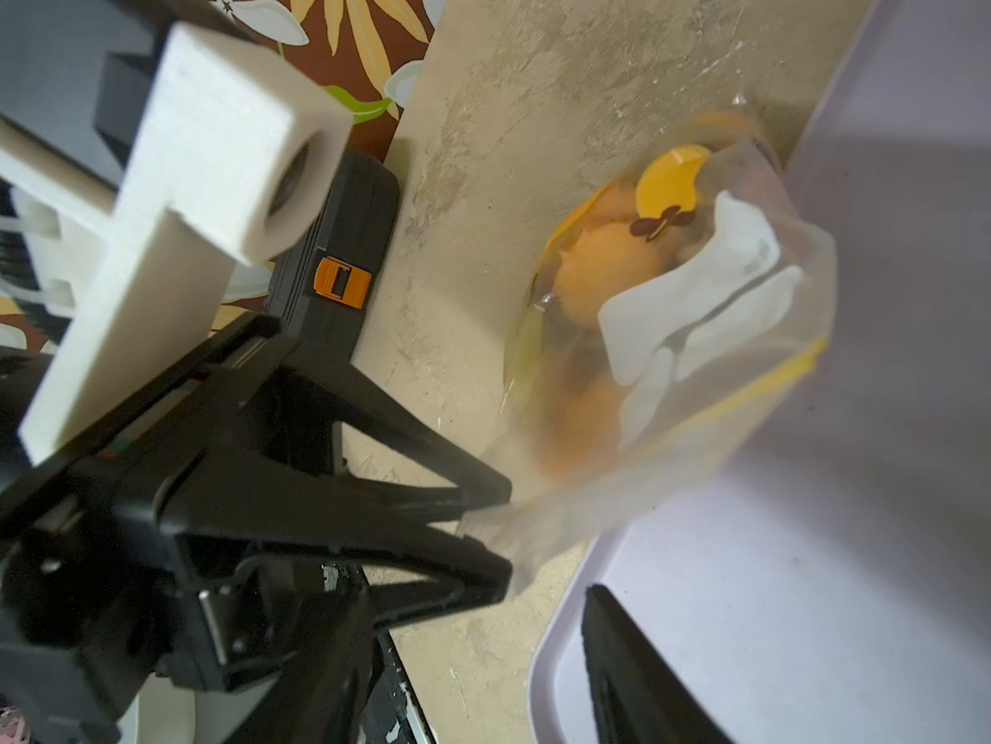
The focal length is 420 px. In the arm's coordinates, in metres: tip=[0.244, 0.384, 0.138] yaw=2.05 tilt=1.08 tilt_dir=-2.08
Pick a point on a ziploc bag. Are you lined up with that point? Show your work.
Ziploc bag: at (672, 329)
Where the gripper would land if lowered straight down: (684, 580)
Gap right in the image ≈ 0.038 m (as if seen from straight overhead; perspective puts the point's pixel left of the landing spot)
Gap up in the image ≈ 0.068 m
Image right, in the arm's axes = (cos(yaw), sin(yaw)) = (cos(2.05), sin(2.05)) = (-0.461, 0.887)
Image up, in the arm's axes = (-sin(yaw), cos(yaw)) = (-0.887, -0.461)
Move = gap right * image right + gap up * image up = 0.038 * (-0.461, 0.887) + 0.068 * (-0.887, -0.461) = (-0.078, 0.002) m
Target = tip + move = (0.244, 0.384) + (-0.078, 0.002) = (0.166, 0.386) m
Distance to move = sqrt((-0.078)^2 + 0.002^2) = 0.078 m
Lined up (within 0.02 m)? 0.078 >= 0.02, so no
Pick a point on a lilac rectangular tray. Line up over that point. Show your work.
Lilac rectangular tray: at (845, 593)
Where the gripper would land if lowered straight down: (684, 580)
Gap right in the image ≈ 0.053 m
Gap up in the image ≈ 0.000 m
Image right, in the arm's axes = (cos(yaw), sin(yaw)) = (cos(2.05), sin(2.05)) = (-0.461, 0.887)
Image up, in the arm's axes = (-sin(yaw), cos(yaw)) = (-0.887, -0.461)
Move = gap right * image right + gap up * image up = 0.053 * (-0.461, 0.887) + 0.000 * (-0.887, -0.461) = (-0.024, 0.047) m
Target = tip + move = (0.244, 0.384) + (-0.024, 0.047) = (0.220, 0.431) m
Distance to move = sqrt((-0.024)^2 + 0.047^2) = 0.053 m
Lined up before moving (within 0.02 m)? 0.053 >= 0.02, so no
